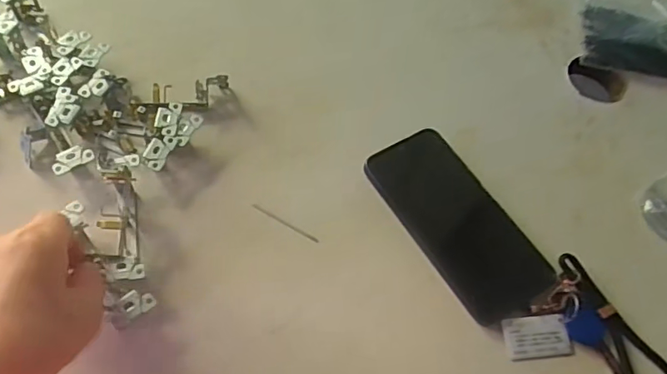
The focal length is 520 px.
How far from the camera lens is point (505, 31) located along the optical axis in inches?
22.21

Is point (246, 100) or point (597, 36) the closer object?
point (246, 100)

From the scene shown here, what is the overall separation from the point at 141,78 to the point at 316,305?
10.37 inches

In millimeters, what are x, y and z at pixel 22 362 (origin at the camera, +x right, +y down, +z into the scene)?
(-153, 86, 239)

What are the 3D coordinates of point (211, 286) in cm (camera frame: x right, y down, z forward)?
(-9.4, 7.6, 39.0)

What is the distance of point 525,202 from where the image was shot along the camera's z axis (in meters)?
0.47

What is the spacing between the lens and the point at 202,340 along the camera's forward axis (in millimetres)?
369

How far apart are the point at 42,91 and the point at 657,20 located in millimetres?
610

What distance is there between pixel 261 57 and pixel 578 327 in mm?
357

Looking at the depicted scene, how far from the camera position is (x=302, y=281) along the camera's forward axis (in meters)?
0.40

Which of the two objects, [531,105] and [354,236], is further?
[531,105]

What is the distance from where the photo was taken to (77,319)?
0.27m

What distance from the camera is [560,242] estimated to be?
44.3 cm

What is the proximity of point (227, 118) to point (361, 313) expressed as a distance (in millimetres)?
211

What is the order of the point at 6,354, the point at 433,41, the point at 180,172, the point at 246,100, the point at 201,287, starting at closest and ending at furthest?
the point at 6,354 → the point at 201,287 → the point at 180,172 → the point at 246,100 → the point at 433,41

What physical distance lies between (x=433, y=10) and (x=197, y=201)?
324mm

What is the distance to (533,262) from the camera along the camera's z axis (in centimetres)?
42.5

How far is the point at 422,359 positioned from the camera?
0.38m

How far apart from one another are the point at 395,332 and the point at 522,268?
0.390 ft

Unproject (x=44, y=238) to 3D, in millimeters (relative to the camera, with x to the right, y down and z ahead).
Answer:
(-162, 28, 278)

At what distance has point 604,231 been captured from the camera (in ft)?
1.53

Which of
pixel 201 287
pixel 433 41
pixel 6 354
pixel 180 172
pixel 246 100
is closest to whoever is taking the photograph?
pixel 6 354

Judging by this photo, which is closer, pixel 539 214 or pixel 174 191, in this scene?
pixel 174 191
